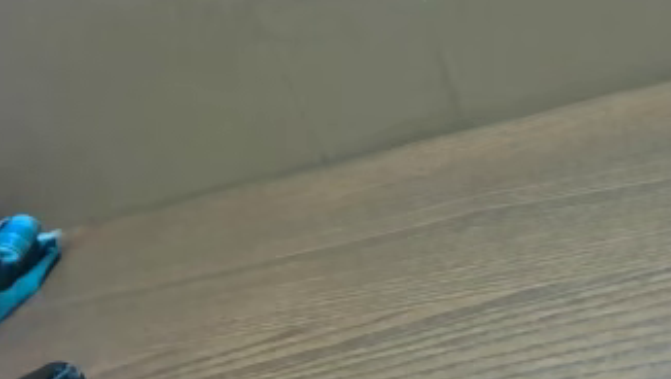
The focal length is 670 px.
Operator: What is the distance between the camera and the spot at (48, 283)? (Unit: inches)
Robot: 27.2 in, roughly.
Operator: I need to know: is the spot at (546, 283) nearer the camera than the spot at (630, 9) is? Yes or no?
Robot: yes
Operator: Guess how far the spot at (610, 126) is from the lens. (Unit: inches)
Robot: Roughly 21.1 in from the viewpoint.
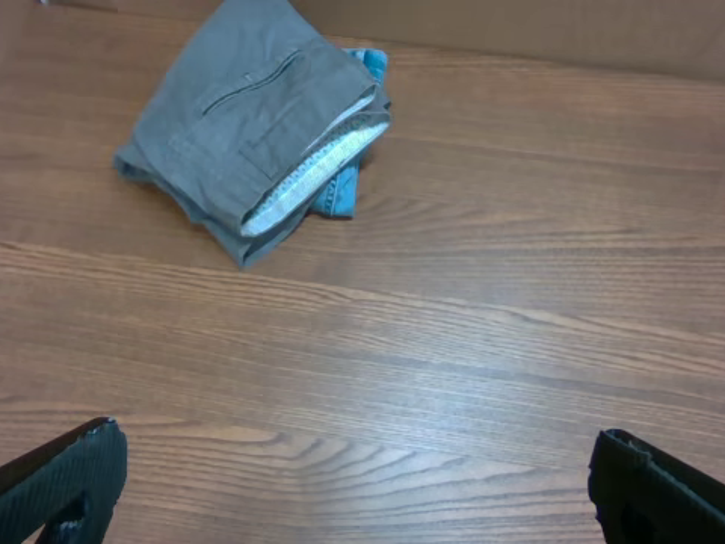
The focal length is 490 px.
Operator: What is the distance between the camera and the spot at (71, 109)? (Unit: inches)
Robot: 24.9 in, roughly.
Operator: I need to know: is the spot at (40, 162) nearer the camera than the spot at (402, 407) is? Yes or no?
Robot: no
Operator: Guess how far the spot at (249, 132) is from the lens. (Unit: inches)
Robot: Roughly 20.0 in from the viewpoint.
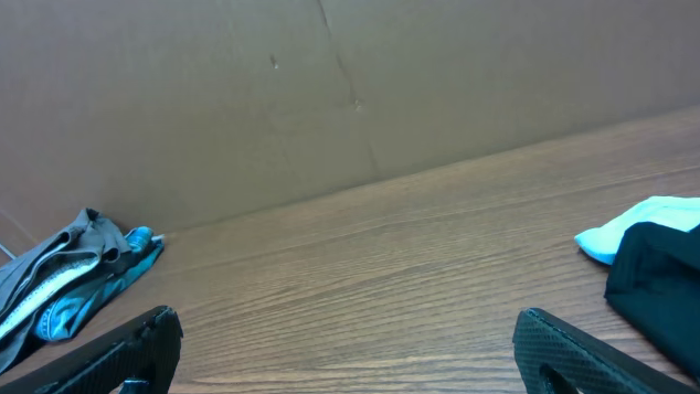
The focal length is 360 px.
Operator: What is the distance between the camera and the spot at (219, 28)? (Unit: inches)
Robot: 21.9 in, roughly.
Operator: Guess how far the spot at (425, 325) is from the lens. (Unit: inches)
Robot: Roughly 12.9 in from the viewpoint.
